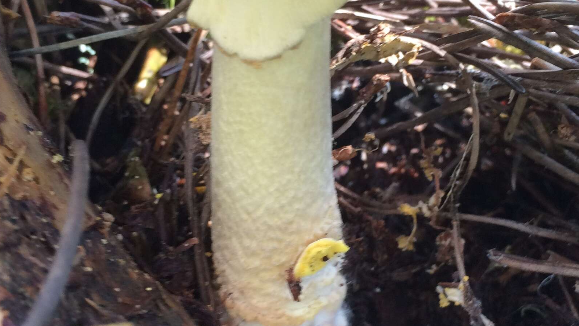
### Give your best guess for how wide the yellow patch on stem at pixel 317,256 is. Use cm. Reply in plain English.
The real width of the yellow patch on stem at pixel 317,256 is roughly 0.5 cm.

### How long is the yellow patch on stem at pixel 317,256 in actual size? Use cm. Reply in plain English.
Based on the photo, the length of the yellow patch on stem at pixel 317,256 is estimated at 1.2 cm.

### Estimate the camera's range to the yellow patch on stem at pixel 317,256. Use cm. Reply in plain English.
The camera sees the yellow patch on stem at pixel 317,256 at a depth of 17.1 cm.

